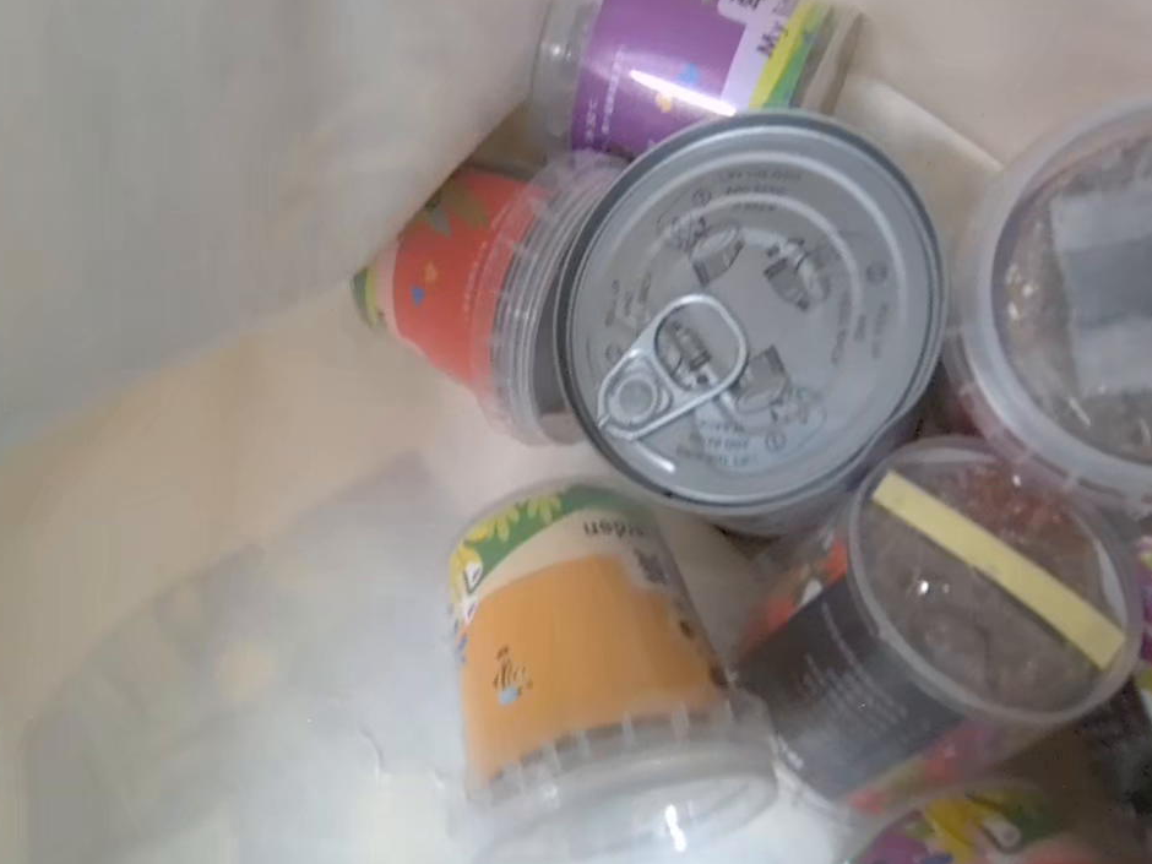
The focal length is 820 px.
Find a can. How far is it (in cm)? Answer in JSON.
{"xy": [753, 275], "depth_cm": 17.1}
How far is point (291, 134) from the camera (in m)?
0.163
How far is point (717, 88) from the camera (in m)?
0.193
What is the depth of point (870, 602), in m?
0.161
